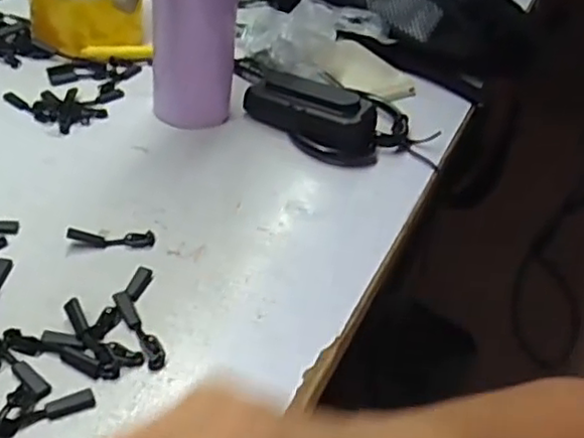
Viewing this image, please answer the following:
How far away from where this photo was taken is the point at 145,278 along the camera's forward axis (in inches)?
16.18

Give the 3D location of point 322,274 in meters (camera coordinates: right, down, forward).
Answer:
(0.020, 0.036, 0.439)

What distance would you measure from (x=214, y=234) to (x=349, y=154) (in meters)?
0.138

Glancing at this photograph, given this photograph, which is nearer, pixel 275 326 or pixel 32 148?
pixel 275 326

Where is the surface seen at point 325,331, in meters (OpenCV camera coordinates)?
(0.020, 0.067, 0.404)

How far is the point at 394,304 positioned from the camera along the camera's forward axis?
2.321 feet

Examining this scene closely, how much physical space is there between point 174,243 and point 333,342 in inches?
4.85

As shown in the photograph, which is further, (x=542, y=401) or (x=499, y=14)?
(x=499, y=14)

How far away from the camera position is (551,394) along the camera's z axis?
1.123 feet

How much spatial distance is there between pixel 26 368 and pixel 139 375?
0.190 feet

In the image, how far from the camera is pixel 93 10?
2.013 ft

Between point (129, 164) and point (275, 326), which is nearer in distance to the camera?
point (275, 326)

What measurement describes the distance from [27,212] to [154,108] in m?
0.154

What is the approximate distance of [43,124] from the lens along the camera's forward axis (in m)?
0.523

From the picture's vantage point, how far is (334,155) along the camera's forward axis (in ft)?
1.726

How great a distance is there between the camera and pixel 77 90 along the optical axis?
55.8 centimetres

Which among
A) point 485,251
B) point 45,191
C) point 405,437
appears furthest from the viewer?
point 485,251

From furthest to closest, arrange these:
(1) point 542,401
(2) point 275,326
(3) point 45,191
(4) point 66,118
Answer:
1. (4) point 66,118
2. (3) point 45,191
3. (2) point 275,326
4. (1) point 542,401

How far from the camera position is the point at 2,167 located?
1.589 feet

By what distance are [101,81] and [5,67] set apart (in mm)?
86

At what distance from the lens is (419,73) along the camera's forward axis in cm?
63.7

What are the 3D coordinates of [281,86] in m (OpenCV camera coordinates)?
(-0.009, -0.108, 0.544)

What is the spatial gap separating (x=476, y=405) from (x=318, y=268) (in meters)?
0.152
